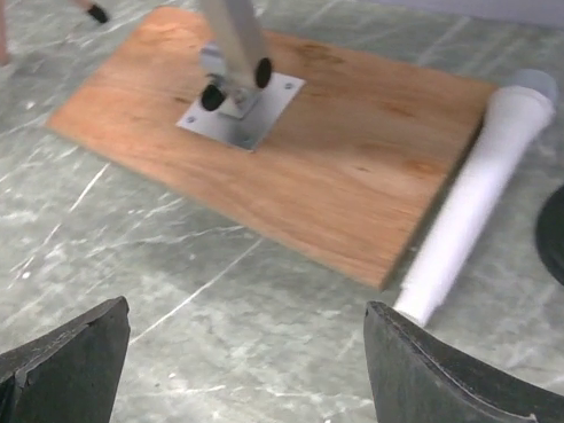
<question>If the hand sits mid-frame, which side of it, left or right, has less room to spare because of the white tube near (518, 117)?</question>
<answer>right</answer>
<question>Relative to the white tube near (518, 117), is steering to the left a move away from or toward it?</question>
<answer>away from</answer>
